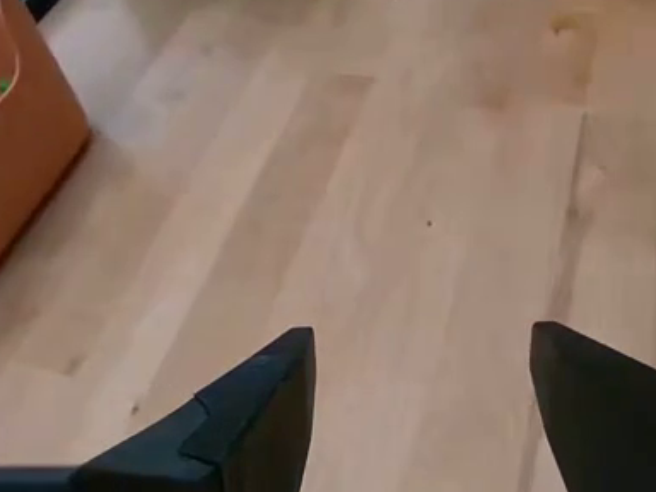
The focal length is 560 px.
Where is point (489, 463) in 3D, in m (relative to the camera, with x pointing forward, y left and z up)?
(0.229, -0.069, -0.093)

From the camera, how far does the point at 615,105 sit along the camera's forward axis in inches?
12.60

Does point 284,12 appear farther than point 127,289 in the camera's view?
Yes

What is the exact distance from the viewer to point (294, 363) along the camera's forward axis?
8.7 cm

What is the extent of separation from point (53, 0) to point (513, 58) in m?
0.443

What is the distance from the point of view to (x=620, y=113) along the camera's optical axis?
31.6cm

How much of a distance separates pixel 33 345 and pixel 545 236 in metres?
0.290

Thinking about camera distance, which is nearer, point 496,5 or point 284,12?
point 496,5

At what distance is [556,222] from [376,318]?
108 millimetres

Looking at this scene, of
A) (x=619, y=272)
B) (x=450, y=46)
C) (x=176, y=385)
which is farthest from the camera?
(x=450, y=46)

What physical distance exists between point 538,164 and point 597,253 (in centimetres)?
6.5

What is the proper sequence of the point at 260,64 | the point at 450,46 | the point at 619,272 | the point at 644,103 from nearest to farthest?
the point at 619,272 → the point at 644,103 → the point at 450,46 → the point at 260,64

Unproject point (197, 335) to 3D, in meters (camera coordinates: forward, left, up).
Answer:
(0.301, 0.069, -0.048)

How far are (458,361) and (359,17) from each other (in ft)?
0.935

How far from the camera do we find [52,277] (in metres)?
0.349

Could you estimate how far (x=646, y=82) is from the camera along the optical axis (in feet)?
1.064

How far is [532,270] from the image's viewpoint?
0.900ft

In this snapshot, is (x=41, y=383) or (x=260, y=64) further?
(x=260, y=64)

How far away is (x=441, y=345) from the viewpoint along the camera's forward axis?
0.264 metres

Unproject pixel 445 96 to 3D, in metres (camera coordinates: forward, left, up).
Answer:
(0.357, -0.076, 0.097)

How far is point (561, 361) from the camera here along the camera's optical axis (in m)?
0.086

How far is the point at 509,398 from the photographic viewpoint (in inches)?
9.52

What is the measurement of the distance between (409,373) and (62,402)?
183 mm
